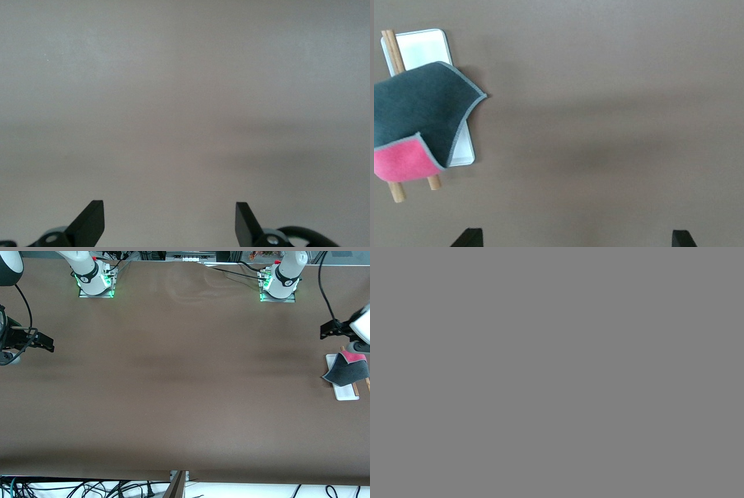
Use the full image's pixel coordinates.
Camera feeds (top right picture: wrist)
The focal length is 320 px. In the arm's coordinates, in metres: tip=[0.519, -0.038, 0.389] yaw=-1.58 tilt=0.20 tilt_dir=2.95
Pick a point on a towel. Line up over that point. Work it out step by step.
Towel: at (412, 106)
Where the gripper would land: (601, 84)
Gap right in the image ≈ -0.258 m
Gap up in the image ≈ -0.002 m
Image right, in the arm's axes = (cos(yaw), sin(yaw)) = (cos(-1.58), sin(-1.58)) = (-0.009, -1.000)
Image up, in the arm's axes = (-sin(yaw), cos(yaw)) = (1.000, -0.009)
Move = gap right * image right + gap up * image up = -0.258 * (-0.009, -1.000) + (-0.002) * (1.000, -0.009) = (0.000, 0.258) m
Target = tip + move = (0.519, -0.038) + (0.000, 0.258) = (0.519, 0.220) m
Distance to move = sqrt(0.000^2 + 0.258^2) = 0.258 m
Already lined up (within 0.02 m)? 0.258 >= 0.02, so no
